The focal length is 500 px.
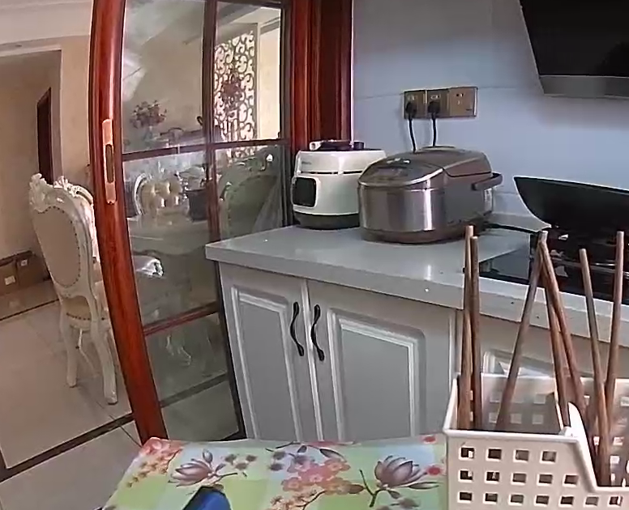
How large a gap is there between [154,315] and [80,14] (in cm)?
415.1

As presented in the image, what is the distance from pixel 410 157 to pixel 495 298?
20.61 inches

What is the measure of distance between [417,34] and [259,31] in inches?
20.51

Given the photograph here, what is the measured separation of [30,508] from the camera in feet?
4.862

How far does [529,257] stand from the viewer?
92.2cm

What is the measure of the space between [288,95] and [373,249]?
0.801 metres

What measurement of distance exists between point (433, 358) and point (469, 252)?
58.4 cm

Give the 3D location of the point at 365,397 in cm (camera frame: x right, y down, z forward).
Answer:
(10.6, 30.2, 103.5)

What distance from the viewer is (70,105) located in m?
4.433

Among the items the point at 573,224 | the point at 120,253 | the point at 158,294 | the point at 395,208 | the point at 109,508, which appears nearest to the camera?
the point at 109,508

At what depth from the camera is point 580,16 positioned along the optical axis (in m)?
0.897

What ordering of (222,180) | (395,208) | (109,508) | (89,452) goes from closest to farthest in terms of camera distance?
(109,508) < (395,208) < (222,180) < (89,452)

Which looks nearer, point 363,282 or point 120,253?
point 363,282

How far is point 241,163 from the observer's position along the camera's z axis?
1633mm

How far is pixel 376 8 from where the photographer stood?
5.118 ft

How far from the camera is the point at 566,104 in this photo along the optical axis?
3.733 feet

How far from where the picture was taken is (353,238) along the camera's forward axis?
127.0 cm

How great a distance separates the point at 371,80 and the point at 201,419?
125.5cm

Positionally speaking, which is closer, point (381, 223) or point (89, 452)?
point (381, 223)

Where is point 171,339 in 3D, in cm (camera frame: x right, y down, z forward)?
(-45.1, 24.2, 150.1)

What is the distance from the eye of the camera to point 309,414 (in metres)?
1.208

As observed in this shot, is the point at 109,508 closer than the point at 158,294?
Yes

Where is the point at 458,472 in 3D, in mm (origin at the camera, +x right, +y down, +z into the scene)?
(86, 134, 279)
